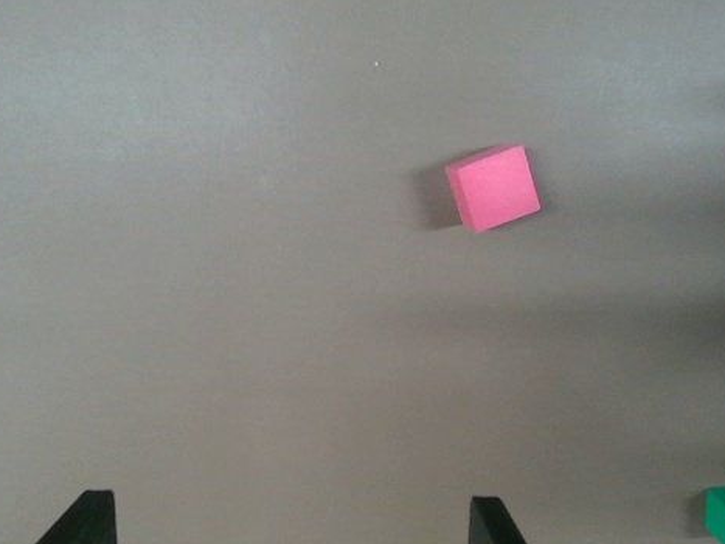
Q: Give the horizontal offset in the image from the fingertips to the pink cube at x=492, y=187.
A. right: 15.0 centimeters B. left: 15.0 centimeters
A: A
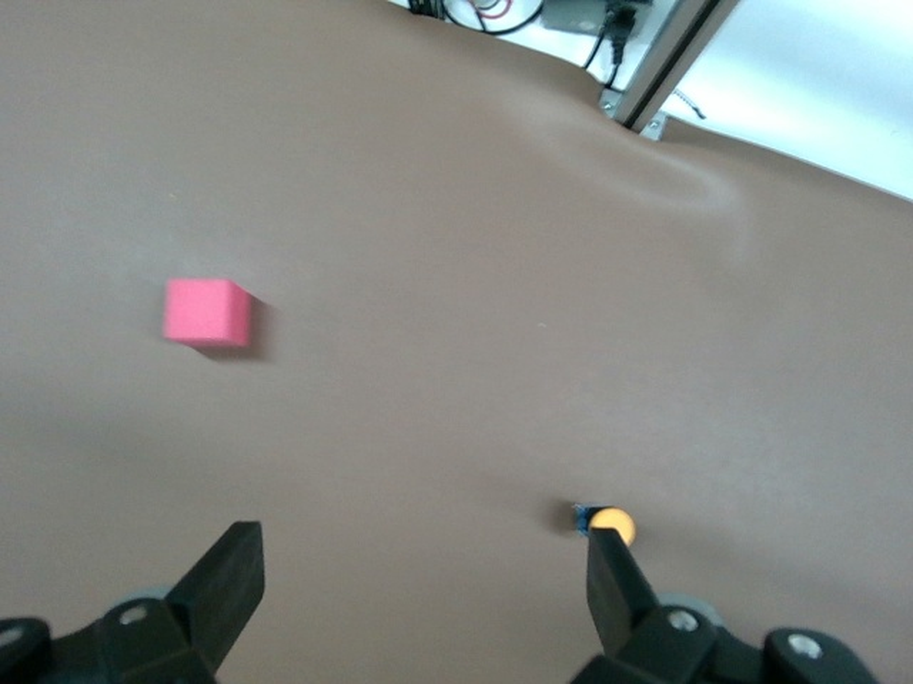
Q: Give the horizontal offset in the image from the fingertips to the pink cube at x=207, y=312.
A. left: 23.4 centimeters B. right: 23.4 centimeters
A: A
